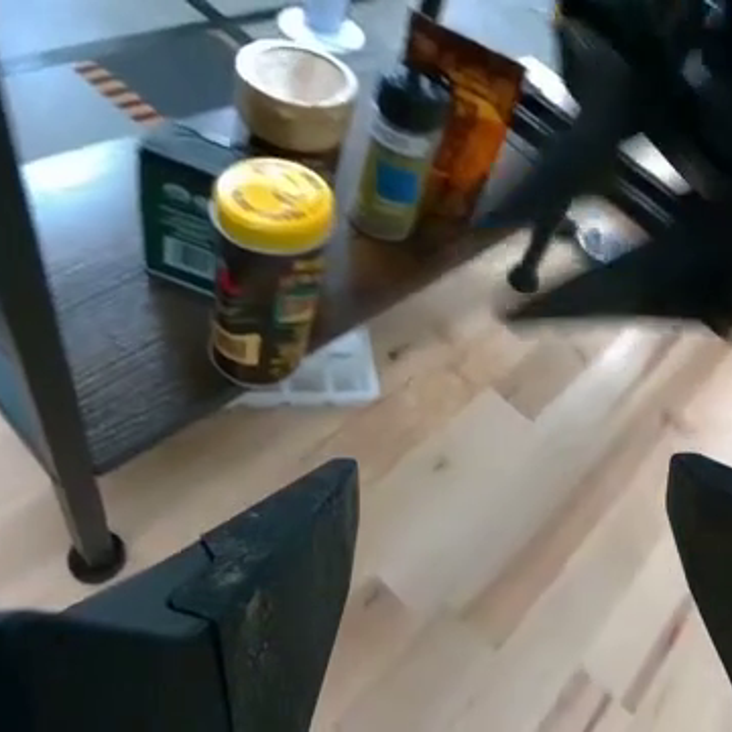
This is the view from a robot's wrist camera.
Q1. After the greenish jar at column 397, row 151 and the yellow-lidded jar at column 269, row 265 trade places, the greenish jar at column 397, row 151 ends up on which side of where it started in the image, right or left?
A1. left

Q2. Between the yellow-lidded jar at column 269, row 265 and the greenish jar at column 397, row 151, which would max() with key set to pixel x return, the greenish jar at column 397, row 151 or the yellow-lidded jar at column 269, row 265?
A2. the greenish jar

